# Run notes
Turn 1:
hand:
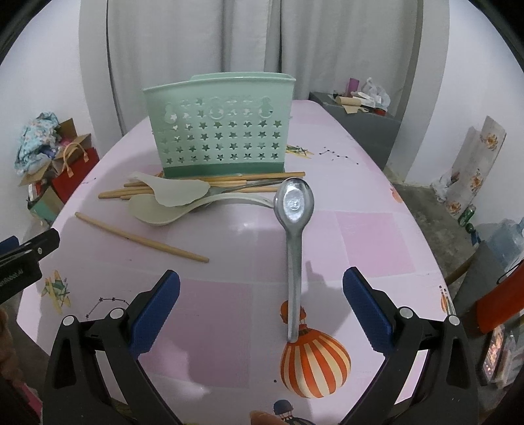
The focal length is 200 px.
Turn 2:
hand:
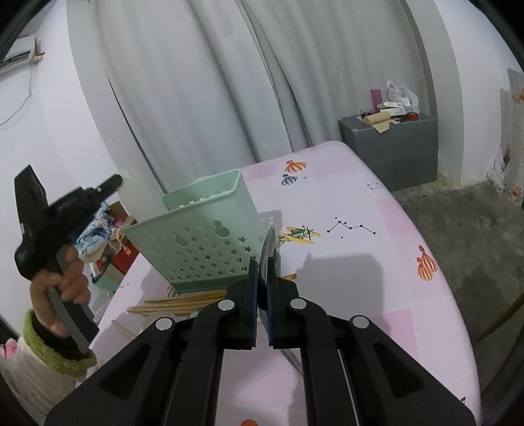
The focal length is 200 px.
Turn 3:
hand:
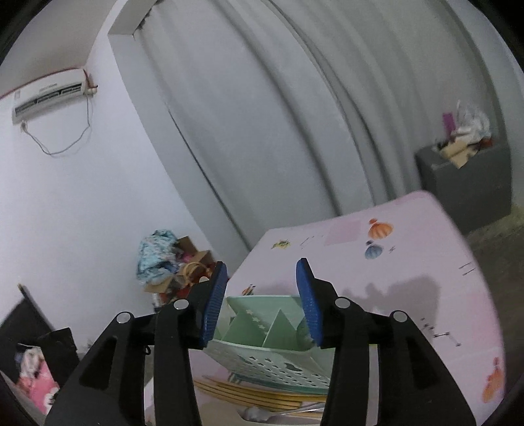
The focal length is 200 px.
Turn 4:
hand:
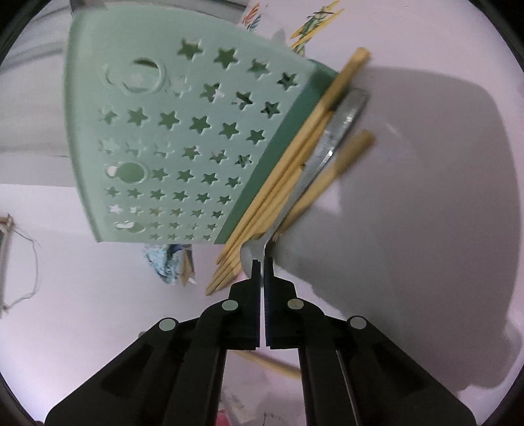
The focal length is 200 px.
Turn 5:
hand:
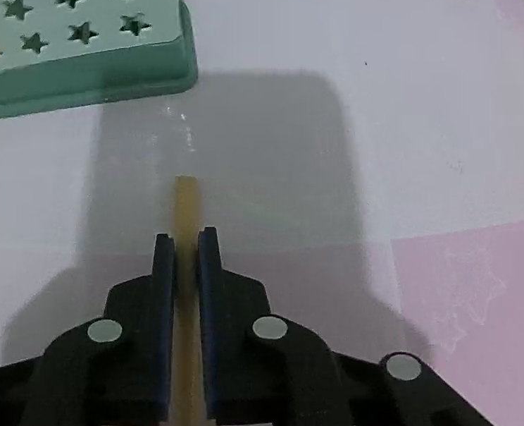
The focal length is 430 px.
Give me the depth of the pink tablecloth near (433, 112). 15.8 cm
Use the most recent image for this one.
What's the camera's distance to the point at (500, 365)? 12.0 cm
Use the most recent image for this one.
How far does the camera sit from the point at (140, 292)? 9.3 cm
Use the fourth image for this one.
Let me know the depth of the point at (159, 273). 121.9 cm
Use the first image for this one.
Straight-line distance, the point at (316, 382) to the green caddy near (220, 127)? 27.5 cm
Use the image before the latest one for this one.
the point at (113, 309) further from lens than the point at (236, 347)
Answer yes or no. yes
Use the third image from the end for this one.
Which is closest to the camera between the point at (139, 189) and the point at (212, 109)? the point at (212, 109)
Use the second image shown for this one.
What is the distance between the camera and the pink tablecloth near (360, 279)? 20.4 cm
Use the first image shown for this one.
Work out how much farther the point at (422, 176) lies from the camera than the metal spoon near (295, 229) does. 87.8 cm
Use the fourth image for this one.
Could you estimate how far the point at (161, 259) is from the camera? 116.6 cm
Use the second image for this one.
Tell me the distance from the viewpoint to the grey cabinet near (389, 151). 81.7 cm
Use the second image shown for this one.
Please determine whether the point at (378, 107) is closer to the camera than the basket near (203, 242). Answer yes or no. no
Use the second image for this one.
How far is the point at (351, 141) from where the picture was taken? 90.1 cm
